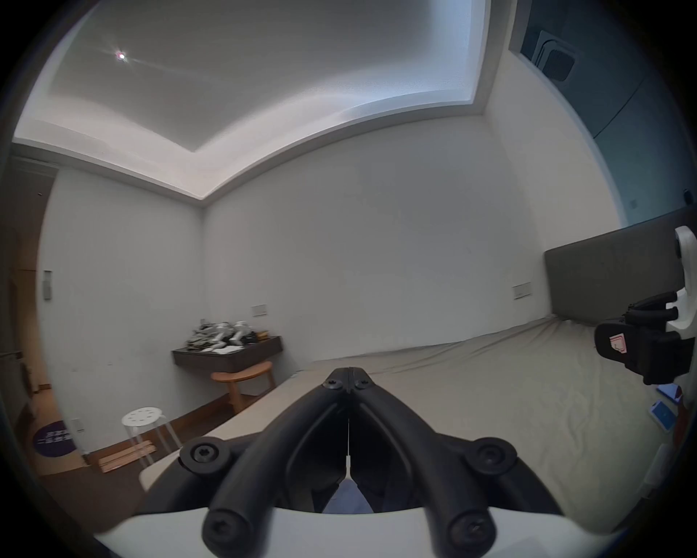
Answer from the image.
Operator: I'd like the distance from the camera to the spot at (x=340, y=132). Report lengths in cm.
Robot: 149.3 centimeters.
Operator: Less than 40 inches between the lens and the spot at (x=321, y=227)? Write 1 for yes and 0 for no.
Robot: 0
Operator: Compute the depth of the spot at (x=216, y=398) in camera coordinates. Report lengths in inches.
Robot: 66.6 inches.
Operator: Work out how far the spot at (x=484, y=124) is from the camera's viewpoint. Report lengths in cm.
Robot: 124.6 centimeters.
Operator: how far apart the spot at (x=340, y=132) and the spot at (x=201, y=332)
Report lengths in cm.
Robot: 218.9 centimeters.
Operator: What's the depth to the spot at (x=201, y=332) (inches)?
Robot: 61.1 inches.
